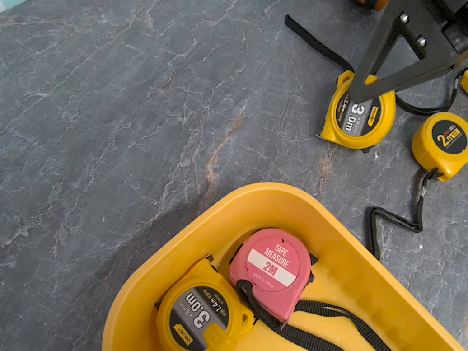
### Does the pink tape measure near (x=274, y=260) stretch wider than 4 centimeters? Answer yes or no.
yes

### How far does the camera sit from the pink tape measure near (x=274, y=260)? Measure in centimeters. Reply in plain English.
The pink tape measure near (x=274, y=260) appears at a camera distance of 23.3 centimeters.

